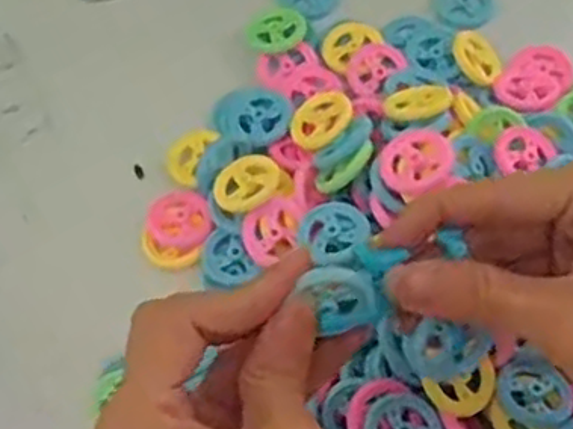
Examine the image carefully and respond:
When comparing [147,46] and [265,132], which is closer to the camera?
[265,132]

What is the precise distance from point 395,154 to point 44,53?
0.628 feet

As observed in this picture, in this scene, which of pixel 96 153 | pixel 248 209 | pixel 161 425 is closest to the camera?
pixel 161 425

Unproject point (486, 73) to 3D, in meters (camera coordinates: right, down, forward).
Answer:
(0.095, -0.067, 0.412)

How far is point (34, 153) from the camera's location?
40.7 centimetres

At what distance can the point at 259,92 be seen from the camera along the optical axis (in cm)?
40.8

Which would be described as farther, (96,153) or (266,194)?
(96,153)

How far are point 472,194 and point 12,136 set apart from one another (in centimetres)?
23.7

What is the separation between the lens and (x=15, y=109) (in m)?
0.420

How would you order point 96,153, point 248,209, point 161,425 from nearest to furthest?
point 161,425, point 248,209, point 96,153

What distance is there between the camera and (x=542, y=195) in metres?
0.264

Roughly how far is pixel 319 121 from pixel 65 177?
4.69 inches

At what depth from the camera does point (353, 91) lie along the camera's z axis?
40.8 cm

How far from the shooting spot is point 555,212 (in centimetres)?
26.4

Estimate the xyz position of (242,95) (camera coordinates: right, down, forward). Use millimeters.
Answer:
(-21, -56, 410)

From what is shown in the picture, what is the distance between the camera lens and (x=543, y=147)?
0.366 metres

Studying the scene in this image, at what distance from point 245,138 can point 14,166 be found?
0.108 metres

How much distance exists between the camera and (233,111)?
404 mm

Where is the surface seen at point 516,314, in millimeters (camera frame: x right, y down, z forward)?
(68, 30, 255)

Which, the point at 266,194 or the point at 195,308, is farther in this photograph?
the point at 266,194

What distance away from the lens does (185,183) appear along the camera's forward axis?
39.3 cm

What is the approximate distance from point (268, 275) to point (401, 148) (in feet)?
0.400

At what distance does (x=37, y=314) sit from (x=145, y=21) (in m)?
0.156
